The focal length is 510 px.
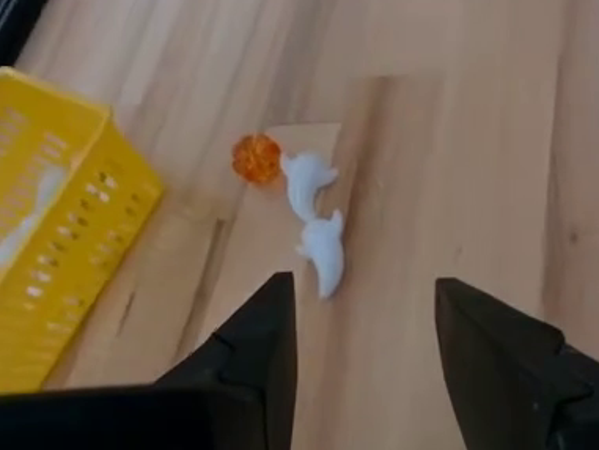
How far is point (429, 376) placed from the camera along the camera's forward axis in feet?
0.57

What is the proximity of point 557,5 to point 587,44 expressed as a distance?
2.6 cm

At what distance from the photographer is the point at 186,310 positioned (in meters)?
0.23

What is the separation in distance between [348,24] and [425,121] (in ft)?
0.26

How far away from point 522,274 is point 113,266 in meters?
0.19

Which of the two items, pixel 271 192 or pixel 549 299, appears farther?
pixel 271 192

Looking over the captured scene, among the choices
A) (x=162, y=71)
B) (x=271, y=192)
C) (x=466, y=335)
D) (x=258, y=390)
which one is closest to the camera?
(x=258, y=390)

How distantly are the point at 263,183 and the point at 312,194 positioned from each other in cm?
3.2

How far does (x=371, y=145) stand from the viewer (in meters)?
0.22

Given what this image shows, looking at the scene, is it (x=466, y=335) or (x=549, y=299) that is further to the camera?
(x=549, y=299)

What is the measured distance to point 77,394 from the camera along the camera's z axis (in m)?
0.04

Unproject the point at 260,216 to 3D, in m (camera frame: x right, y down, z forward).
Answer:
(-0.017, -0.004, 0.235)

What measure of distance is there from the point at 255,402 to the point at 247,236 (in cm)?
17.5

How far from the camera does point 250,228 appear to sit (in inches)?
9.25

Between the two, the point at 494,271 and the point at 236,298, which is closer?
the point at 494,271

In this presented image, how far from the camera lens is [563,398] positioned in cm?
6.0

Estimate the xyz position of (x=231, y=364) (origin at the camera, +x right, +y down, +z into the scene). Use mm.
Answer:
(-9, 18, 67)

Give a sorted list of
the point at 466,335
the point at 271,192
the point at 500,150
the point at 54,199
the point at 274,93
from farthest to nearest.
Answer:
the point at 274,93 > the point at 271,192 > the point at 54,199 > the point at 500,150 > the point at 466,335

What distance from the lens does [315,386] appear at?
191mm

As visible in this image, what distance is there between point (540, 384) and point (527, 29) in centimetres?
19.0

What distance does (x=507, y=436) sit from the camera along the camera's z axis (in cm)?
7.4

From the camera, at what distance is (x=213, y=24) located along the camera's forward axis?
12.21 inches

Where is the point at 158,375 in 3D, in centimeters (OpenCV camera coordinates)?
(-6.0, 6.5, 22.7)
